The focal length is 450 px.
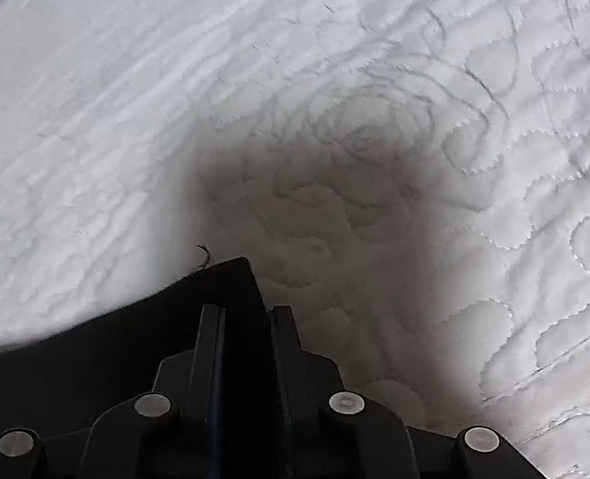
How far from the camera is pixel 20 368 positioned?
164 mm

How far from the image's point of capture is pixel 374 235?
0.126 metres

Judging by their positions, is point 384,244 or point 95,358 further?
point 95,358

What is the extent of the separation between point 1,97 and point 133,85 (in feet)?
0.429

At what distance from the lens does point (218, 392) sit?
88 millimetres

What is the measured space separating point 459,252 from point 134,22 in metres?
0.182

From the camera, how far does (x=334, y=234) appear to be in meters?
0.130

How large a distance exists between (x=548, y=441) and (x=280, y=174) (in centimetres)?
11.2

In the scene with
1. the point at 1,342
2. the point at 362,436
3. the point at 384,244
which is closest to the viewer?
the point at 362,436

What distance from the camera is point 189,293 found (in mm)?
140

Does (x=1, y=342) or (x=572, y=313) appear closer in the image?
(x=572, y=313)

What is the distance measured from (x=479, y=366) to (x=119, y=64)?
0.192m

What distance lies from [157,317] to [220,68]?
9.5cm

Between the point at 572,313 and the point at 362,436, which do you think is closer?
the point at 362,436

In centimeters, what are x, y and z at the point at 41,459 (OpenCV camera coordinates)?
(-4.3, 4.0, 6.4)

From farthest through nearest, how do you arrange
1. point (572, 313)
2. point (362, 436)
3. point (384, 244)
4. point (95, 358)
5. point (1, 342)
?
point (1, 342), point (95, 358), point (384, 244), point (572, 313), point (362, 436)

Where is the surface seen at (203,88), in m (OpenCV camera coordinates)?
(-0.034, -0.058, 0.162)

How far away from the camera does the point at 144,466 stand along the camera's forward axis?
0.066 meters

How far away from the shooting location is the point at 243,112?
152 mm

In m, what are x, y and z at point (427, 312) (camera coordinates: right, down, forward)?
(0.036, 0.020, 0.115)

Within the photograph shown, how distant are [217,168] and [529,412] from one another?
0.124m

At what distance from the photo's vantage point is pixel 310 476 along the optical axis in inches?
2.74

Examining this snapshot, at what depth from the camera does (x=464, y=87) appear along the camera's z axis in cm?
12.3
